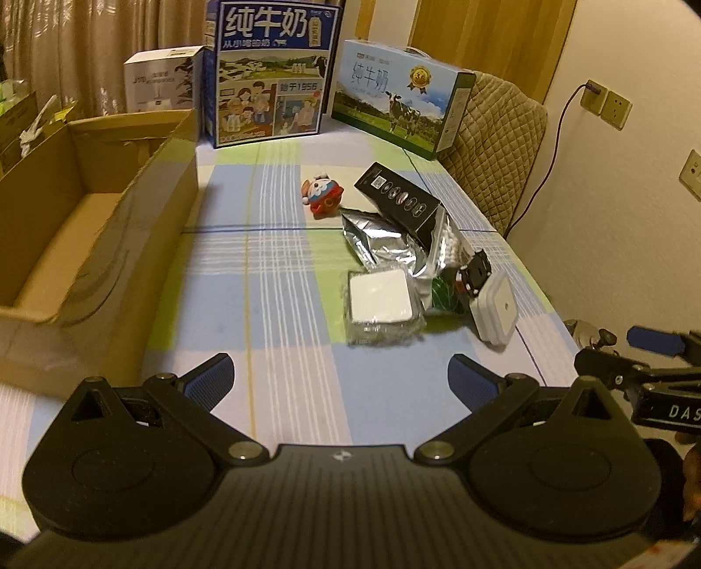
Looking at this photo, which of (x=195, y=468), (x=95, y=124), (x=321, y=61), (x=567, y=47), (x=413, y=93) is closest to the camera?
(x=195, y=468)

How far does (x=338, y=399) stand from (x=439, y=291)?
0.477 ft

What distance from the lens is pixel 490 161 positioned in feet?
2.811

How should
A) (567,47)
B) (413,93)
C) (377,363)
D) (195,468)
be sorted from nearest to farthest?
(195,468) → (377,363) → (413,93) → (567,47)

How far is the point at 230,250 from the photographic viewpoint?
367 millimetres

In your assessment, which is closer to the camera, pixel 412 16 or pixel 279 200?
pixel 279 200

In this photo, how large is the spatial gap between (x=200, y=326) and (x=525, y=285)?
1.357ft

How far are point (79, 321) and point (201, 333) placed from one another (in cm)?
14.4

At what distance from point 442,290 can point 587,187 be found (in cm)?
76.4

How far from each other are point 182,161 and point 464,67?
2.469 feet

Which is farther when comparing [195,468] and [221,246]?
[221,246]

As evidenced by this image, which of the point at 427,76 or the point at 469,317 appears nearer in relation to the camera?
the point at 469,317

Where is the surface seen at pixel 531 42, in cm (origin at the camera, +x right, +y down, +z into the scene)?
(54.9, -68.1, 64.3)

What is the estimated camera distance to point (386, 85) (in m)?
0.598

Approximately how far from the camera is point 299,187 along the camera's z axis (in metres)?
0.485

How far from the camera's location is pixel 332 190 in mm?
416

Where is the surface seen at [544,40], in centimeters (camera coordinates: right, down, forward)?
(59.8, -70.2, 63.3)

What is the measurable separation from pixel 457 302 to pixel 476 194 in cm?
73.1

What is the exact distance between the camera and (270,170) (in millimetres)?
510

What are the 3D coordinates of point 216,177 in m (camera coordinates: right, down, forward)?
(-0.199, -0.158, 0.473)

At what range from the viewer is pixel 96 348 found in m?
0.164

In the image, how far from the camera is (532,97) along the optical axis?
0.781 m

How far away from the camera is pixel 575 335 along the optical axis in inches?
22.57
